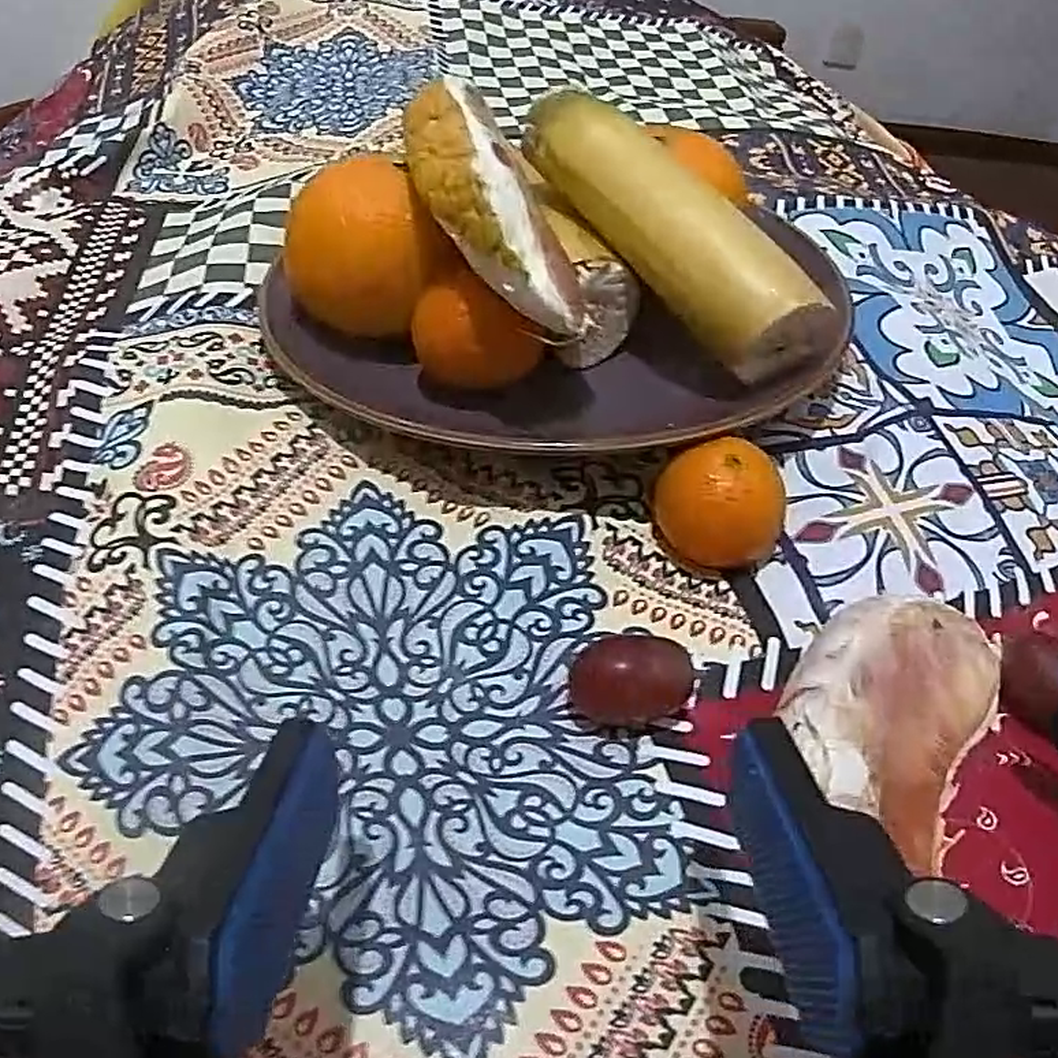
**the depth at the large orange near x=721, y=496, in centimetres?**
19.9 centimetres

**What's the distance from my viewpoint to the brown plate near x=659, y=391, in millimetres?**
244 millimetres

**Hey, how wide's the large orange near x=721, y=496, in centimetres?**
3.3 centimetres

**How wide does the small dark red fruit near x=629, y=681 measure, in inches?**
1.1 inches

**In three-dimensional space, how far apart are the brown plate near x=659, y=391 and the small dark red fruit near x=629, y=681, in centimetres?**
10.3 centimetres

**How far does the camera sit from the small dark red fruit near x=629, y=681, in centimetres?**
17.1 centimetres

